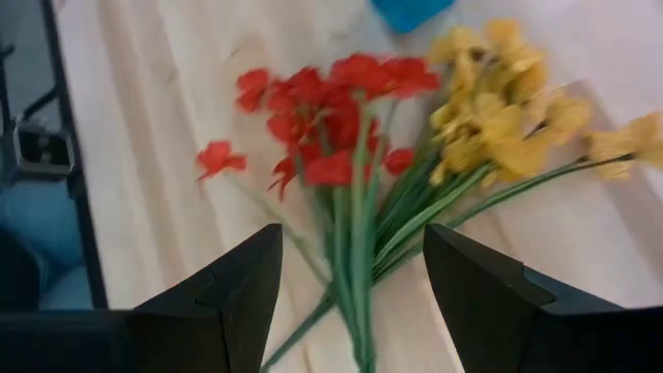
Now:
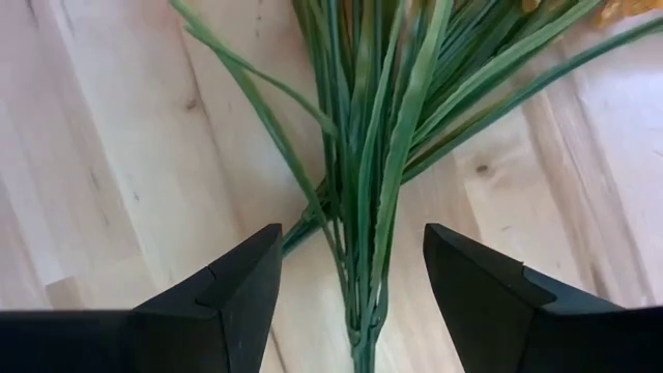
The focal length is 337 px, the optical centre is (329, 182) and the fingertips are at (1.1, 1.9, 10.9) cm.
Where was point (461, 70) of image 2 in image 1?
[410, 214]
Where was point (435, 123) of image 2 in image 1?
[393, 246]
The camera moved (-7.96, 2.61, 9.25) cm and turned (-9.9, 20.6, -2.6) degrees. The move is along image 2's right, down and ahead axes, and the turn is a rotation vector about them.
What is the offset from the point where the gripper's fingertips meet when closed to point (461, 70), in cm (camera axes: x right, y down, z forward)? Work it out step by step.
Same point in image 1: (410, 214)
Lens distortion: small
Without the rotation = (410, 214) rotated by (9.9, -20.6, 2.6) degrees = (287, 156)
Parallax in x = 287 - 461 = -174 px
Pixels from centre = 287 - 329 = -42 px
Depth = (focal length * move right - pixels from centre * move ahead) / parallax = (337 * (-7.96) - (-42) * 9.25) / (-174) = (-2682.52 - (-388.5)) / (-174) = -2294.02 / (-174) = 13.2 cm
Right of the camera = (x - centre x) * depth / focal length = (461 - 329) * 13.2 / 337 = 5.2 cm
Down from the camera = (y - centre y) * depth / focal length = (70 - 182) * 13.2 / 337 = -4.4 cm
Offset = (right, down, depth) - fingertips = (5.2, -4.4, 13.2) - (1.1, 1.9, 10.9) = (4.1, -6.3, 2.3) cm
Between the fingers? no
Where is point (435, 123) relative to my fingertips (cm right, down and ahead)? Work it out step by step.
Same point in image 1: (393, 246)
Lens distortion: small
Without the rotation = (393, 246) rotated by (9.9, -20.6, 2.6) degrees = (269, 186)
Parallax in x = 269 - 435 = -166 px
Pixels from centre = 269 - 329 = -60 px
Depth = (focal length * move right - pixels from centre * move ahead) / parallax = (337 * (-7.96) - (-60) * 9.25) / (-166) = (-2682.52 - (-555)) / (-166) = -2127.52 / (-166) = 12.8 cm
Right of the camera = (x - centre x) * depth / focal length = (435 - 329) * 12.8 / 337 = 4.0 cm
Down from the camera = (y - centre y) * depth / focal length = (123 - 182) * 12.8 / 337 = -2.2 cm
Offset = (right, down, depth) - fingertips = (4.0, -2.2, 12.8) - (1.1, 1.9, 10.9) = (2.9, -4.1, 1.9) cm
Between the fingers? no
